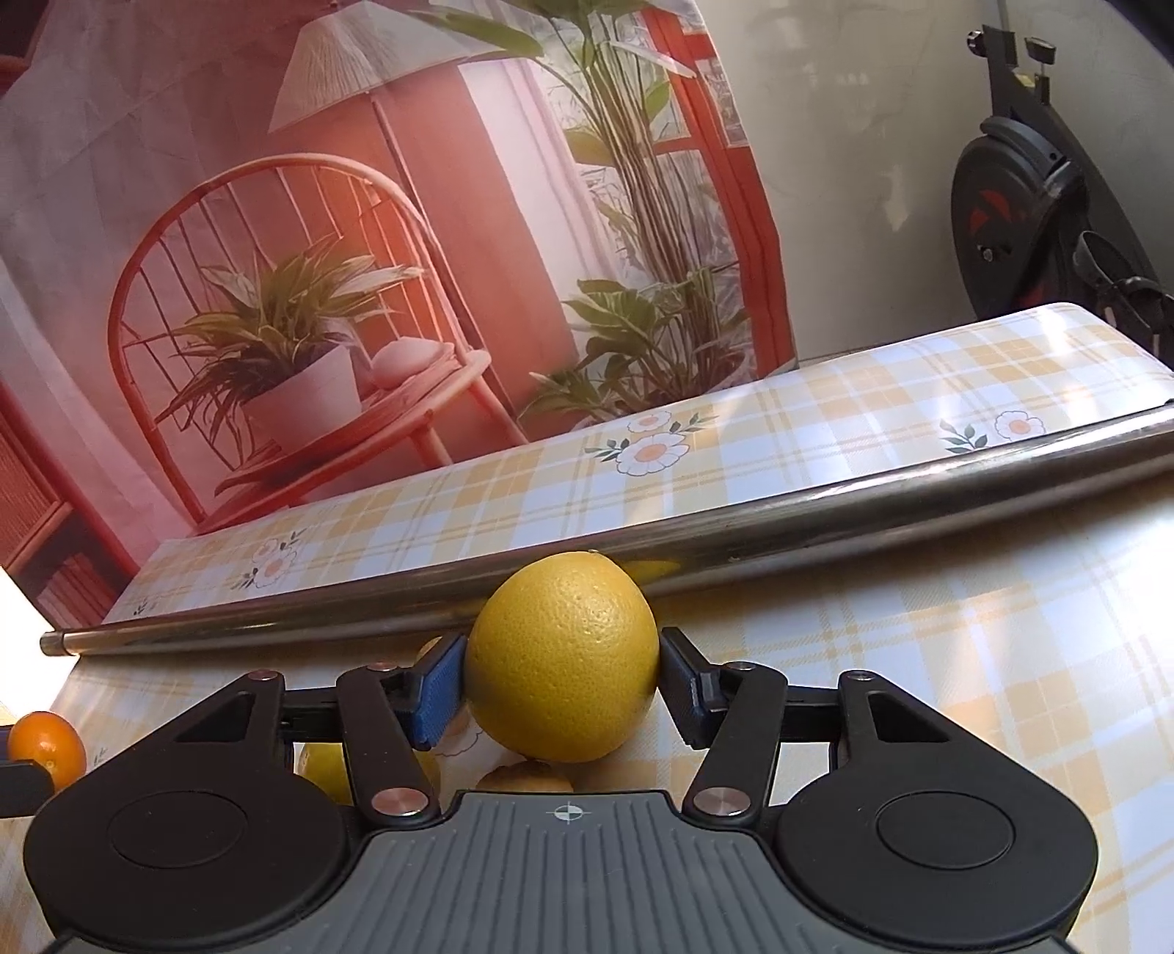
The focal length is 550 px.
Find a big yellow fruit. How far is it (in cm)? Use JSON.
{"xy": [560, 657], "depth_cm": 11.4}
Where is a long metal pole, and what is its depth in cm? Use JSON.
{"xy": [866, 514], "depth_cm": 15.9}
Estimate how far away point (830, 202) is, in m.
0.929
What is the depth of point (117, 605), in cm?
43.8
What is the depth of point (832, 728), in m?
0.081
